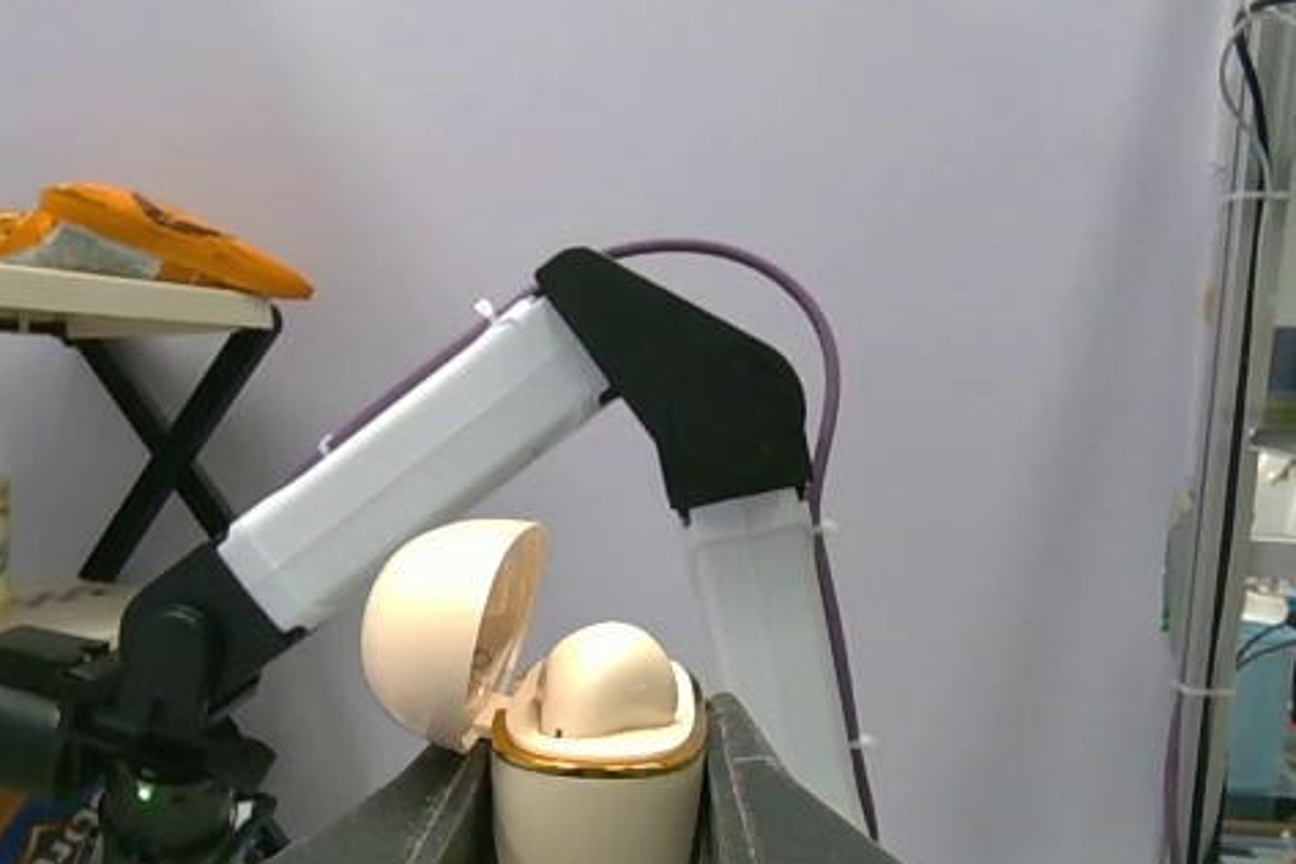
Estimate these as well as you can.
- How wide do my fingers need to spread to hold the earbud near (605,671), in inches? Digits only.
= 0.6
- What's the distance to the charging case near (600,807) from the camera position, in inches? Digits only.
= 4.0
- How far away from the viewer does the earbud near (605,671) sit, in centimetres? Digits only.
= 11.6
